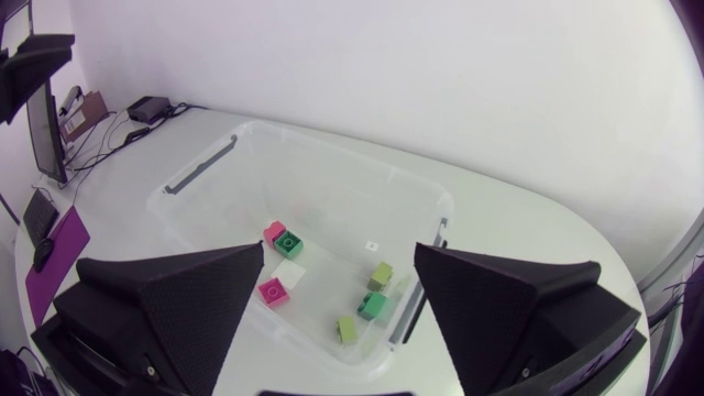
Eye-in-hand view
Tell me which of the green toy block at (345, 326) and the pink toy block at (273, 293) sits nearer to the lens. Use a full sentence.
Checking the green toy block at (345, 326) against the pink toy block at (273, 293), the one with less depth is the green toy block.
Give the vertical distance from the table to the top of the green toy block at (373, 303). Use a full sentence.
Measured up from the table, the highest point of the green toy block at (373, 303) is at 3.7 cm.
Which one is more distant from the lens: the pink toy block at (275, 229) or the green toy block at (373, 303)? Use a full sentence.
For the pink toy block at (275, 229) versus the green toy block at (373, 303), the deeper object is the pink toy block.
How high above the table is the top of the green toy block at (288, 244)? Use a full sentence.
The top of the green toy block at (288, 244) is 2.1 cm above the table.
